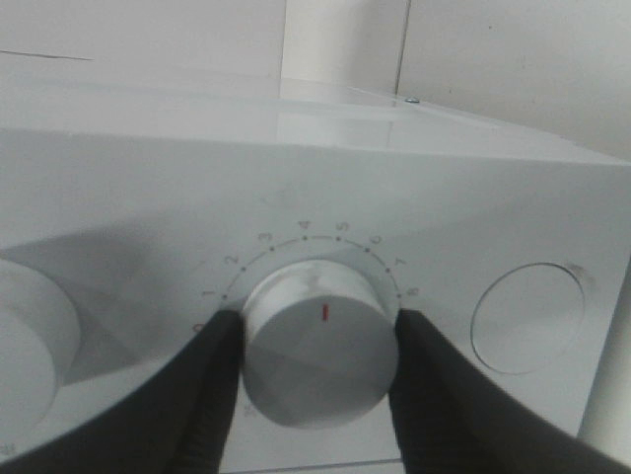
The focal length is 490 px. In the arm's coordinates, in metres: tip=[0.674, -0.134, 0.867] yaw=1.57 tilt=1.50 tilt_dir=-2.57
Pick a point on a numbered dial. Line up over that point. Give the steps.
Numbered dial: pixel (317, 351)
Where the gripper would land: (316, 347)
Gap right in the picture ≈ 0.011 m
Gap up in the picture ≈ -0.005 m
Picture right, in the arm's axes = (cos(yaw), sin(yaw)) = (cos(1.57), sin(1.57)) = (0.001, 1.000)
Picture up, in the arm's axes = (-sin(yaw), cos(yaw)) = (-1.000, 0.001)
Move = gap right × picture right + gap up × picture up = 0.011 × (0.001, 1.000) + (-0.005) × (-1.000, 0.001) = (0.005, 0.011) m
New position = tip + move = (0.674, -0.134) + (0.005, 0.011) = (0.679, -0.123) m
Distance to move = √(0.005² + 0.011²) = 0.012 m
Lined up to begin with (within 0.02 m)? 0.012 < 0.02, so yes
